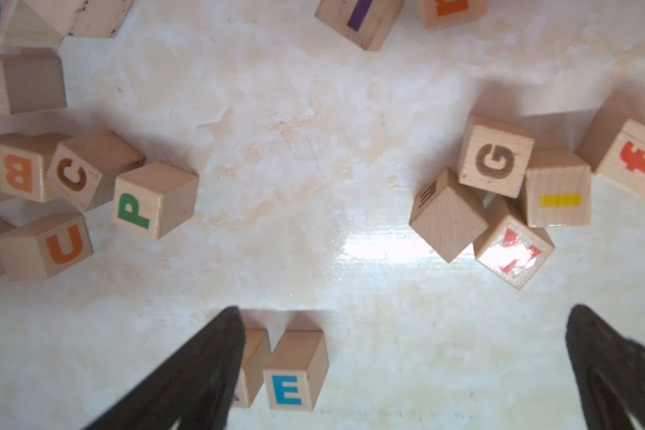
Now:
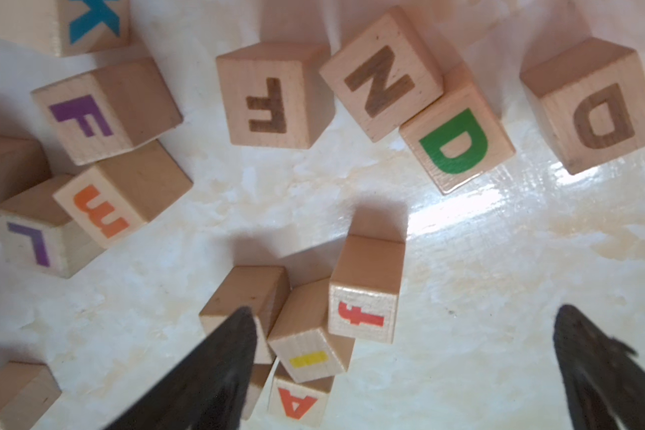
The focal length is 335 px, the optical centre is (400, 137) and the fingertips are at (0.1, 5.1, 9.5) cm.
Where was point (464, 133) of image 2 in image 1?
out of view
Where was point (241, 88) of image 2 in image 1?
out of view
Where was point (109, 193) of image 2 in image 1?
out of view
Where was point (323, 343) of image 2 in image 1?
[585, 185]
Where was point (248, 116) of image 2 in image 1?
out of view
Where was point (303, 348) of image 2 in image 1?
[561, 186]
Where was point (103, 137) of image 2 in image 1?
out of view
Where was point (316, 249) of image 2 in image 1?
[562, 117]
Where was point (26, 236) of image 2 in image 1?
out of view
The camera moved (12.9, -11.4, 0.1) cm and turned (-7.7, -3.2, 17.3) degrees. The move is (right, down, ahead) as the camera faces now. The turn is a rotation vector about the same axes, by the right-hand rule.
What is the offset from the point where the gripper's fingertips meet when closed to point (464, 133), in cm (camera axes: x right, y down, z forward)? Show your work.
Match in image 1: out of view, so can't triangulate
Depth by eye ≈ 11.0 cm
Right of the camera = (x - centre x) · depth / focal length = (464 - 400) · 11.0 / 335 = 2.1 cm
Down from the camera = (y - centre y) · depth / focal length = (133 - 137) · 11.0 / 335 = -0.1 cm
From the fingertips = (right, down, depth) - fingertips = (2.1, -0.1, 11.0) - (0.1, 5.1, 9.5) = (2.0, -5.2, 1.5) cm
Is that point where the fingertips would close? no
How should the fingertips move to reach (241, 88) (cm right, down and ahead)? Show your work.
Match in image 1: out of view, so can't triangulate
Depth by eye ≈ 11.1 cm
Right of the camera = (x - centre x) · depth / focal length = (241 - 400) · 11.1 / 335 = -5.3 cm
Down from the camera = (y - centre y) · depth / focal length = (88 - 137) · 11.1 / 335 = -1.6 cm
From the fingertips = (right, down, depth) - fingertips = (-5.3, -1.6, 11.1) - (0.1, 5.1, 9.5) = (-5.4, -6.7, 1.6) cm
Is that point where the fingertips would close? no
